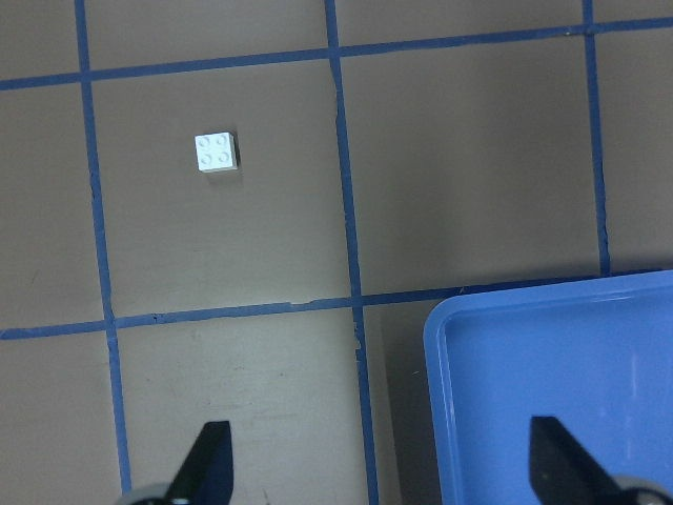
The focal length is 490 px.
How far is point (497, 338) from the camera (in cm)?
46.9
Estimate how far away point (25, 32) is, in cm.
46.6
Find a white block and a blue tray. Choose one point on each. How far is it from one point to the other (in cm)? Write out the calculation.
White block: at (216, 152), depth ≈ 44.9 cm
Blue tray: at (578, 352), depth ≈ 46.9 cm
Offset in the image plane ≈ 39.2 cm
Depth offset = 46.9 − 44.9 = 2.0 cm
Straight-line distance = √(offset in the image plane² + depth offset²) = √(39.2² + 2.0²) = 39.3 cm
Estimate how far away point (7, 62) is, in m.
0.467
